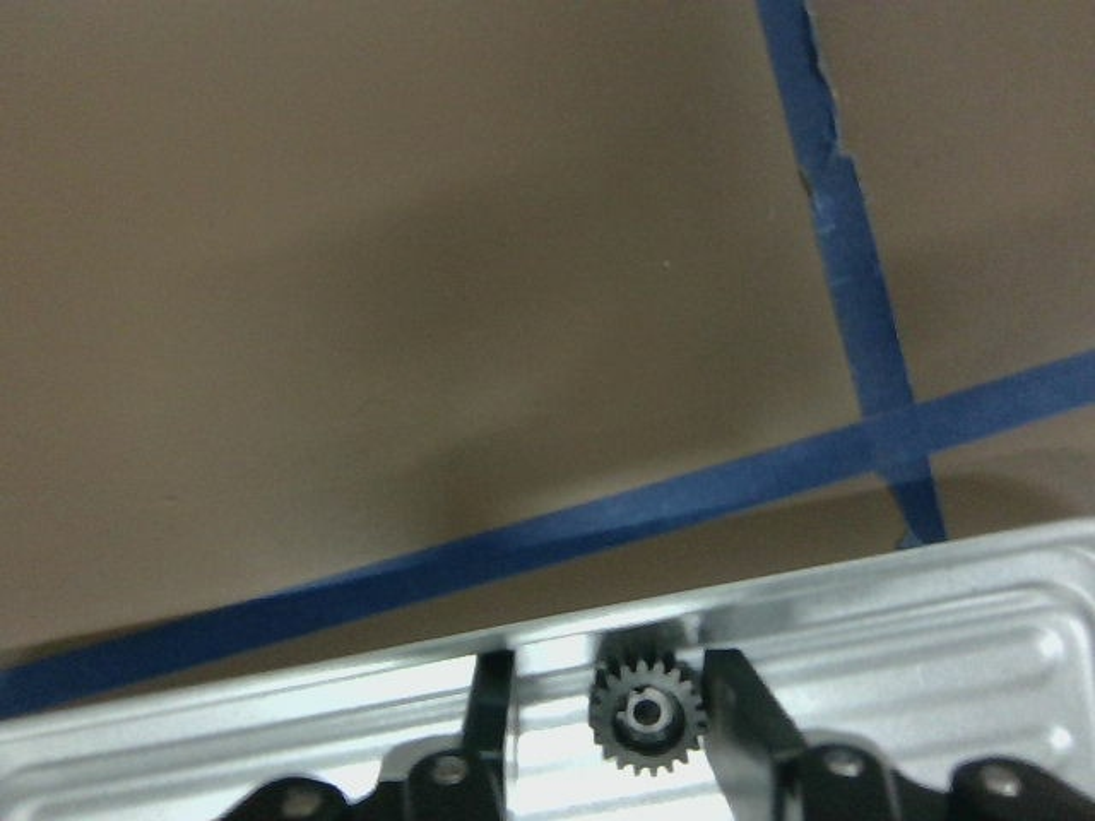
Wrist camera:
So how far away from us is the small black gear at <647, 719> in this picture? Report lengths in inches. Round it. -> 6 in
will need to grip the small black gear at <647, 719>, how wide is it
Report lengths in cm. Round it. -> 2 cm
